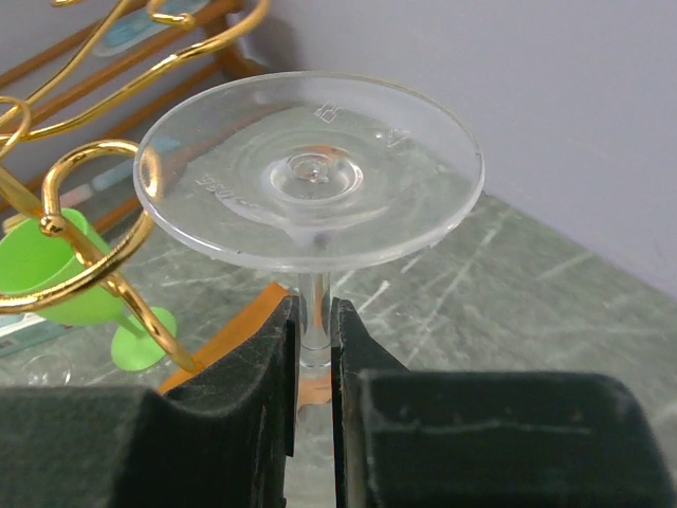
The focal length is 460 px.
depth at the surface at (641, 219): 39.1cm
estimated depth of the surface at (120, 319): 45.2cm
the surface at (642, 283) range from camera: 42.4cm
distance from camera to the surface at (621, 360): 38.8cm
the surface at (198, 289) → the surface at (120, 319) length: 9.1cm
